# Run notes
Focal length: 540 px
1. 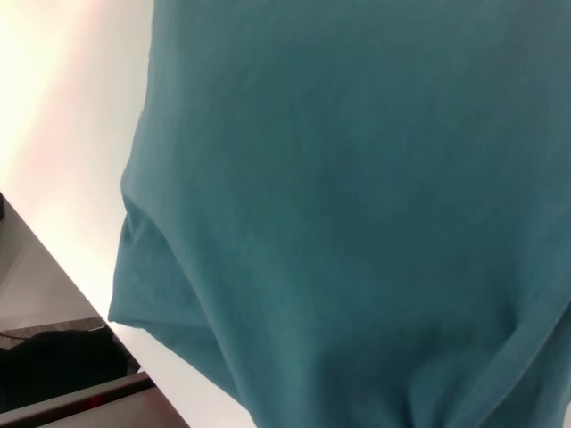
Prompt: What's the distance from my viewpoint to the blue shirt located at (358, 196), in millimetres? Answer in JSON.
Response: {"result_mm": 221}

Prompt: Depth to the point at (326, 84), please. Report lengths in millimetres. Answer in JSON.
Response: {"result_mm": 227}

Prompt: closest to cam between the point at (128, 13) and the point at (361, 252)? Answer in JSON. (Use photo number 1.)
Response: {"result": "point at (361, 252)"}

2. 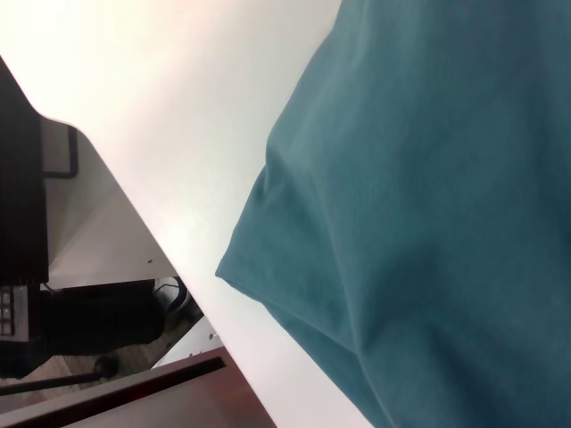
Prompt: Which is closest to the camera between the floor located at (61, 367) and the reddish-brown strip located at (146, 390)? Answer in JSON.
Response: {"result": "reddish-brown strip"}

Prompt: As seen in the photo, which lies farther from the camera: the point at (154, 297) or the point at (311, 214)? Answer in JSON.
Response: {"result": "point at (154, 297)"}

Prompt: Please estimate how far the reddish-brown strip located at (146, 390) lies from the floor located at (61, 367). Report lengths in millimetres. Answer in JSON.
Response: {"result_mm": 939}

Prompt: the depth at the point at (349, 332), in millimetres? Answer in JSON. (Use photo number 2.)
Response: {"result_mm": 233}

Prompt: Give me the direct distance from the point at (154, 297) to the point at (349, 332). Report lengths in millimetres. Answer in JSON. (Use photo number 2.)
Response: {"result_mm": 964}

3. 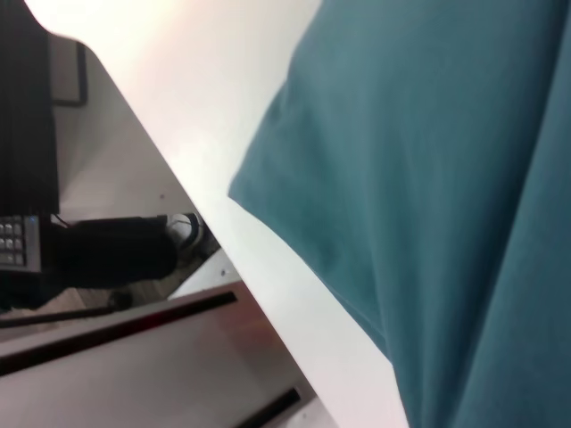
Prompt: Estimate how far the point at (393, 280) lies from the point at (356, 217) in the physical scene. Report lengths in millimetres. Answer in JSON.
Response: {"result_mm": 34}

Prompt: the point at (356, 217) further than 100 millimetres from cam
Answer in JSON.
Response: {"result": true}

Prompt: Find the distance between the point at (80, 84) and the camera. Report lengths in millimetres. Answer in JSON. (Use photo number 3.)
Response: {"result_mm": 631}

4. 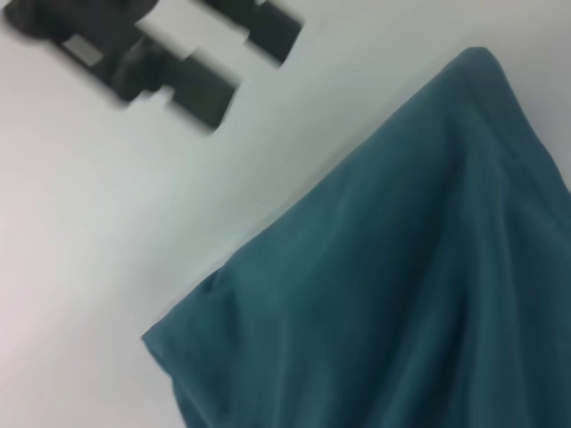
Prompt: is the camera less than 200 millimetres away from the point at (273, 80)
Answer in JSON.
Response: {"result": false}

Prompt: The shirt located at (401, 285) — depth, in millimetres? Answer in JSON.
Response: {"result_mm": 309}

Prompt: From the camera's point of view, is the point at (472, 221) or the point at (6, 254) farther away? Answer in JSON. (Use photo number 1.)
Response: {"result": "point at (6, 254)"}

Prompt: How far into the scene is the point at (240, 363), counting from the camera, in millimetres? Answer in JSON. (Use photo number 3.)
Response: {"result_mm": 608}

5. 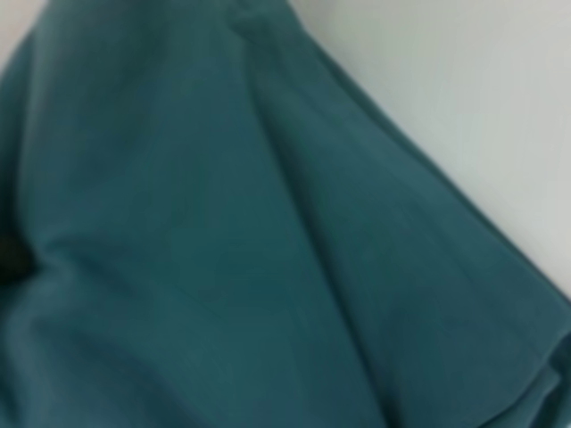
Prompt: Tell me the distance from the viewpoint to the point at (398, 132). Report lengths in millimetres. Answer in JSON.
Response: {"result_mm": 236}

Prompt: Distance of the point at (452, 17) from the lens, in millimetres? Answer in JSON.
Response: {"result_mm": 249}

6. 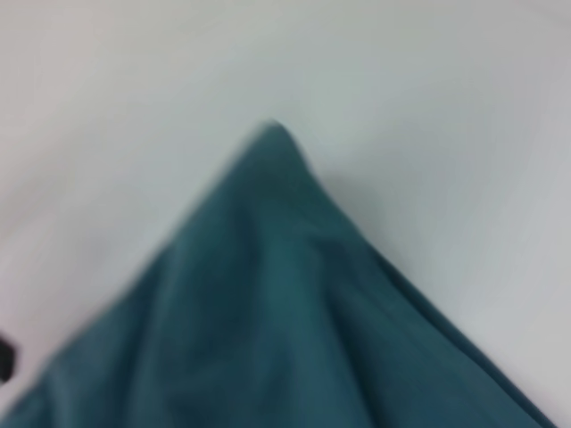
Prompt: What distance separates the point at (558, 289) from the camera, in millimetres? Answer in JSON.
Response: {"result_mm": 279}

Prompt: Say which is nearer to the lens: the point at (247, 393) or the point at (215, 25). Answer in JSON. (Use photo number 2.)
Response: {"result": "point at (215, 25)"}

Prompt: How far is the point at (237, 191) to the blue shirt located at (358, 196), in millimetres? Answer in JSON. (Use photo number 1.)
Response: {"result_mm": 53}

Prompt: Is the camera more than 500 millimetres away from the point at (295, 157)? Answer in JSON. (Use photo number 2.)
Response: {"result": false}

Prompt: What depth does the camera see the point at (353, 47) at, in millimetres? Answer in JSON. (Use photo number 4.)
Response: {"result_mm": 389}

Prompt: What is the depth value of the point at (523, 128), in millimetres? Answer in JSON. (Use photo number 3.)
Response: {"result_mm": 185}

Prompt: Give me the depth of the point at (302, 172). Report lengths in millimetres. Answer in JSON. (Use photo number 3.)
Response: {"result_mm": 250}

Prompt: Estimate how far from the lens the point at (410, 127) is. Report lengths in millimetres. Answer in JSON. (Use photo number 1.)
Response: {"result_mm": 217}

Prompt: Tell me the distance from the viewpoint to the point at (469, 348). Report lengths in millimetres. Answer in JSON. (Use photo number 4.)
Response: {"result_mm": 285}

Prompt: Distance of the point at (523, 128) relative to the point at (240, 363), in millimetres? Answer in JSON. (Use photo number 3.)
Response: {"result_mm": 485}

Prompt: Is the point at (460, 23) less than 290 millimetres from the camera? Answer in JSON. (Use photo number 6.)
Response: {"result": false}

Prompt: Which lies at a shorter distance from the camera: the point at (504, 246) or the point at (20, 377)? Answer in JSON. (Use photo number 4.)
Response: {"result": "point at (504, 246)"}

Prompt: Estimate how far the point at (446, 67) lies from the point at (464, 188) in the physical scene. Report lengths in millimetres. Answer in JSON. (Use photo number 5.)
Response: {"result_mm": 57}

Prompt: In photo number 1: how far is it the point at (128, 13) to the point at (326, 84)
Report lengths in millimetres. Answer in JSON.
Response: {"result_mm": 180}

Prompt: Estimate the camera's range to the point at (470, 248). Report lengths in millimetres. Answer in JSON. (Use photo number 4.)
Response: {"result_mm": 305}

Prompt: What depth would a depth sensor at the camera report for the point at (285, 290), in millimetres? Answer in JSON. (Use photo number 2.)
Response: {"result_mm": 257}

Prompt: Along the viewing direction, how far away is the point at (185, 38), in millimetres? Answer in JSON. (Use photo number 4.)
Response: {"result_mm": 440}

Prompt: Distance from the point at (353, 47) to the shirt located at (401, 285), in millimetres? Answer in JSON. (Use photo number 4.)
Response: {"result_mm": 180}

